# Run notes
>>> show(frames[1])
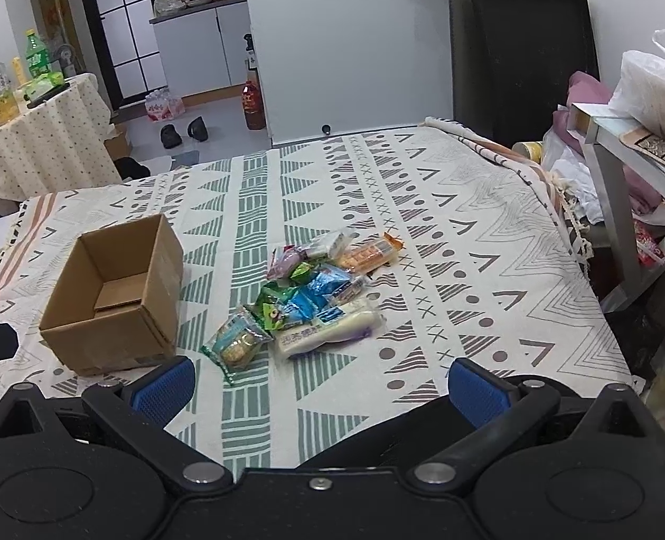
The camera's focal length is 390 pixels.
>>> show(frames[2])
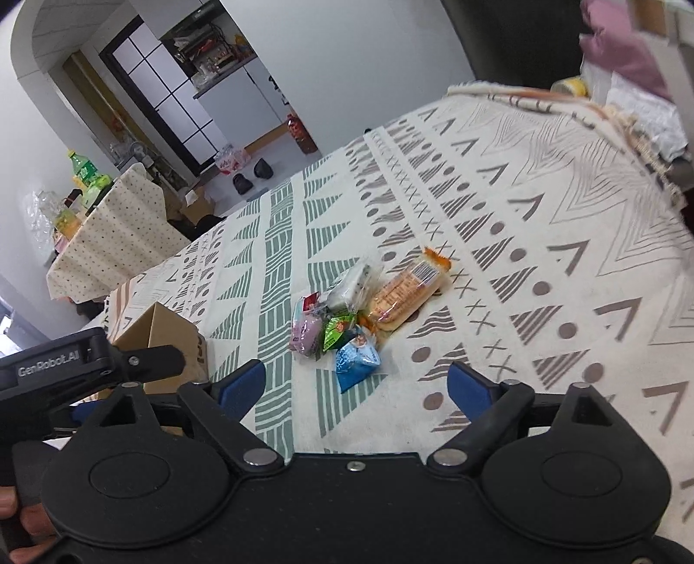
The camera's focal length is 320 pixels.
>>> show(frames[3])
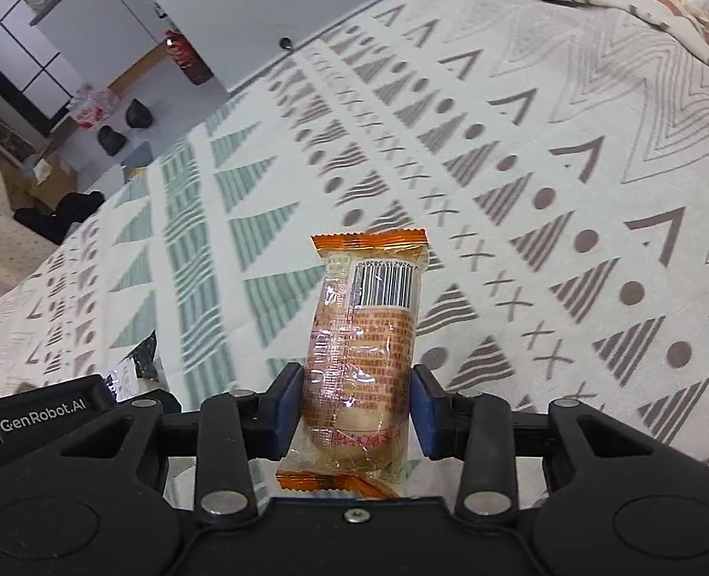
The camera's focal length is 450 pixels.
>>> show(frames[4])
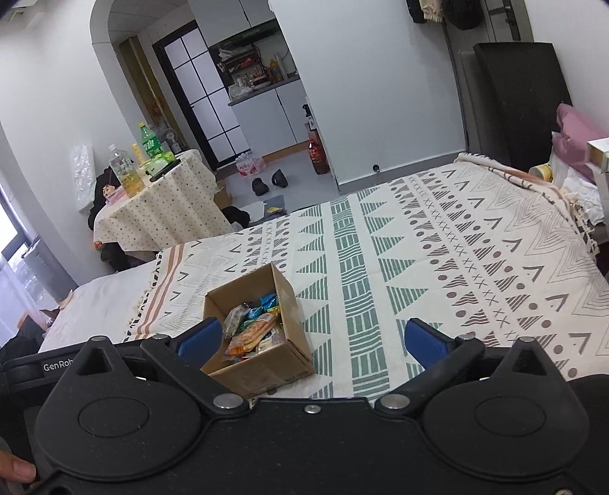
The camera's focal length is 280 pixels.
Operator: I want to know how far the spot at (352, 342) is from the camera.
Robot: Around 44.8cm.
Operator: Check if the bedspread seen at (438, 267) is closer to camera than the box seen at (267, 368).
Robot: no
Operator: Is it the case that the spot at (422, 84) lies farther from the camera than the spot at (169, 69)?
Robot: no
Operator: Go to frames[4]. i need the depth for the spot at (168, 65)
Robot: Around 258.3cm.
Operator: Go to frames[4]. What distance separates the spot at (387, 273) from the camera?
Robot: Maybe 54.2cm.
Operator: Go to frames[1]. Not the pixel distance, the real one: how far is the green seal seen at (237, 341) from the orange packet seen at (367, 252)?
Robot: Around 21.5cm, point to point.
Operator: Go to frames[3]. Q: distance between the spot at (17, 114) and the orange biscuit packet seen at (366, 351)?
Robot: Roughly 359.9cm in a straight line.
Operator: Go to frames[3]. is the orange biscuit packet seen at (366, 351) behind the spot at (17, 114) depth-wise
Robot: no
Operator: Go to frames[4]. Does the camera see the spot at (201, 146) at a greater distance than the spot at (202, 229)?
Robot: yes
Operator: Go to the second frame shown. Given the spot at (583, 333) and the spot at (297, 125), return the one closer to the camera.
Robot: Pretty sure it's the spot at (583, 333).
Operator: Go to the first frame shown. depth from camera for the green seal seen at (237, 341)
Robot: Roughly 43.4cm.
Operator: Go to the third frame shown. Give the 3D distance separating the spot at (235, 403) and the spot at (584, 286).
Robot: Estimated: 22.6cm.
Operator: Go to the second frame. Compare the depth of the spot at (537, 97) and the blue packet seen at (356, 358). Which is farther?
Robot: Farther: the spot at (537, 97)
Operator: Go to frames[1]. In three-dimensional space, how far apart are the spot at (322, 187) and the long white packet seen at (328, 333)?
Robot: ~36.3cm
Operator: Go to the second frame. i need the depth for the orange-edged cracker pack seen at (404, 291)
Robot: Somewhere near 30.0cm.
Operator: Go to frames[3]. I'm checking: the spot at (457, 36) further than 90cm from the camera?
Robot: no
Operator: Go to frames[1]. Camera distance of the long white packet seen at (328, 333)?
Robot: 43.6cm from the camera.
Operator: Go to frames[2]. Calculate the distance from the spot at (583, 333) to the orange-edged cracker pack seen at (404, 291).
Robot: Roughly 16.6cm.
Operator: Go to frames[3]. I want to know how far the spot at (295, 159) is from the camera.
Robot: Around 42.8cm.
